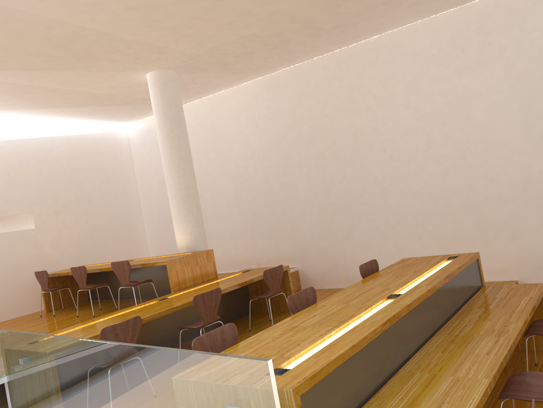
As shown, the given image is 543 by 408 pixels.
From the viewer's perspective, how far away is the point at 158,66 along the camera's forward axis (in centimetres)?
641

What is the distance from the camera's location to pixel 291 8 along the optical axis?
5.19m

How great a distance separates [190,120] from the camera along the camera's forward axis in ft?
28.4

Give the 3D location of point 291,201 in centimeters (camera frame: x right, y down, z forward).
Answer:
(32, -4, 748)

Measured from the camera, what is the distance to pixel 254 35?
5.81 meters

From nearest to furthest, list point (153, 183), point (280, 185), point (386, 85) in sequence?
point (386, 85), point (280, 185), point (153, 183)

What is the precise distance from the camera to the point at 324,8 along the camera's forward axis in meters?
5.28

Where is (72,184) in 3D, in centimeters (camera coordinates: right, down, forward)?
(-366, -37, 867)

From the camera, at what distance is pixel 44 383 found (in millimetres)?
3451

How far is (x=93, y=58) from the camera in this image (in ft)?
19.1

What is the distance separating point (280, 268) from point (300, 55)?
3159 mm

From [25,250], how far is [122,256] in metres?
1.86

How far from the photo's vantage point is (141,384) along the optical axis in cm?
255

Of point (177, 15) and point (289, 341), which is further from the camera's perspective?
point (177, 15)

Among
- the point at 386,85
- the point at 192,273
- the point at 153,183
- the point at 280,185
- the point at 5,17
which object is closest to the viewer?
the point at 5,17

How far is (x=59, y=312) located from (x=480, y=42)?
7.03m

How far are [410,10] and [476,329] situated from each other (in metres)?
3.99

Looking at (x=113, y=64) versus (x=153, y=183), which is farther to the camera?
(x=153, y=183)

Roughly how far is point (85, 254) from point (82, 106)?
2.71 meters

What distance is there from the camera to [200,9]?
4.93m

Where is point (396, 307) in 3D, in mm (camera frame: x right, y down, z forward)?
(800, 662, 3001)

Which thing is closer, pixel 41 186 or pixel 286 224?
pixel 286 224

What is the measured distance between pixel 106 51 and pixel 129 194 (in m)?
4.33
